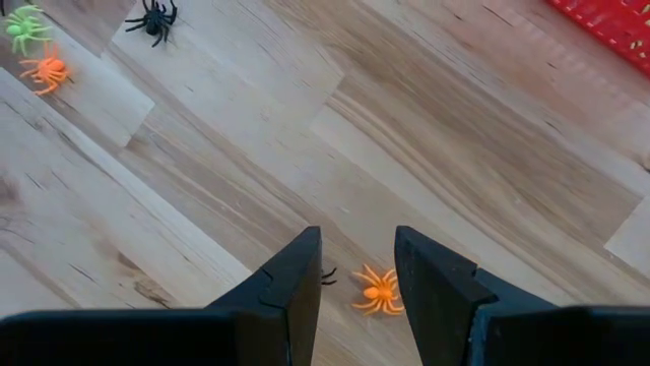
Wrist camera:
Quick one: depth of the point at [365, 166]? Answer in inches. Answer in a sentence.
The estimated depth of the point at [365, 166] from the camera is 7.5 in.
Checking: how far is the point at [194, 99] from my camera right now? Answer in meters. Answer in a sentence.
The point at [194, 99] has a depth from the camera of 0.203 m.
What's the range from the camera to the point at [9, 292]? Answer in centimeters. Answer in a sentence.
From the lens, the point at [9, 292] is about 21.4 cm away.
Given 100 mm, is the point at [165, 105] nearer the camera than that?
no
